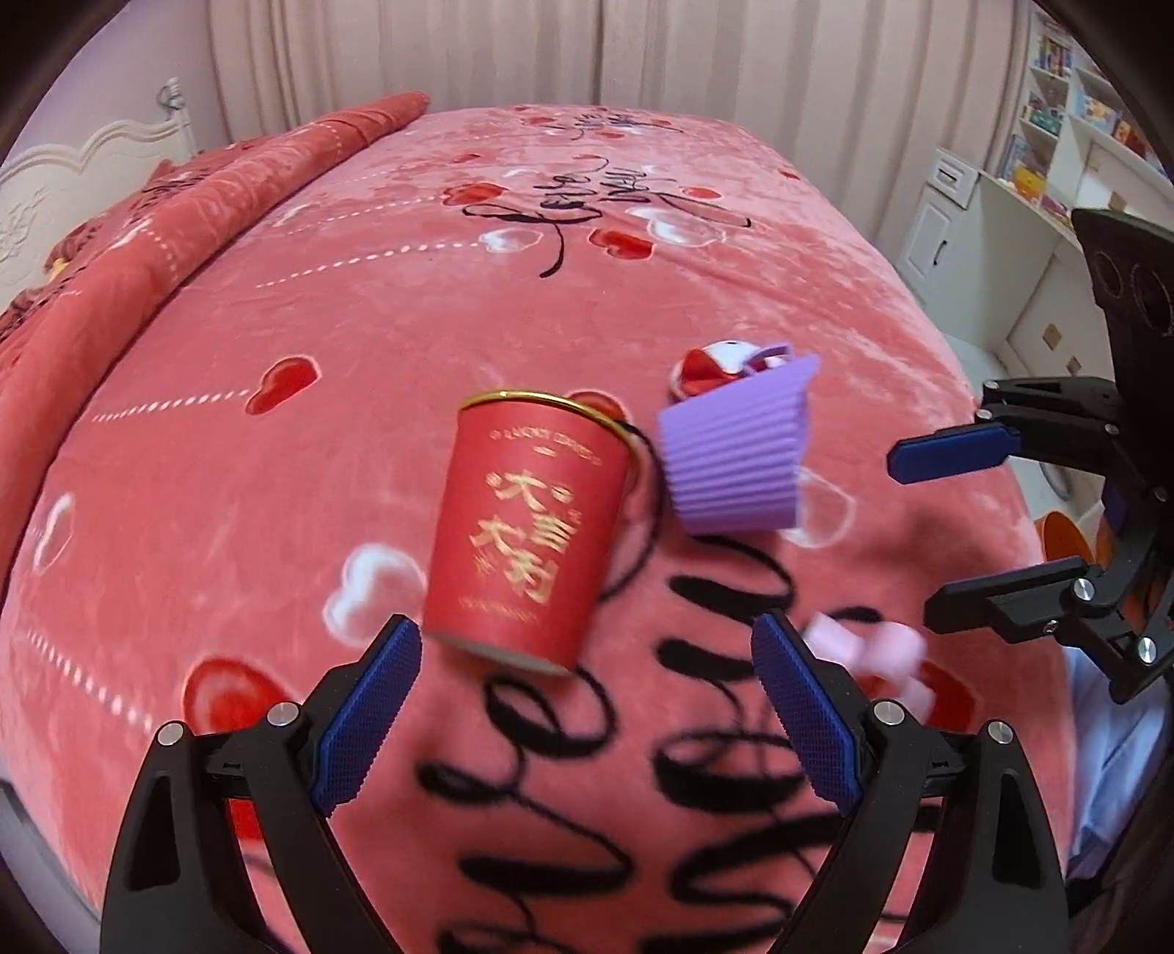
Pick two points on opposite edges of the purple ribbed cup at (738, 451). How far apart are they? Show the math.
Real size ≈ 6.0 cm
Endpoints: (738, 379), (738, 533)
Size in pixels = 533 - 379 = 154 px
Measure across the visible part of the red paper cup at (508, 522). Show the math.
Real size ≈ 5.7 cm
Endpoints: (440, 507), (613, 547)
Size in pixels = sqrt((613 - 440)^2 + (547 - 507)^2) = 178 px
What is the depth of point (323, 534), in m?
0.189
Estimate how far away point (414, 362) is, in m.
0.257
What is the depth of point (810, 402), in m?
0.236
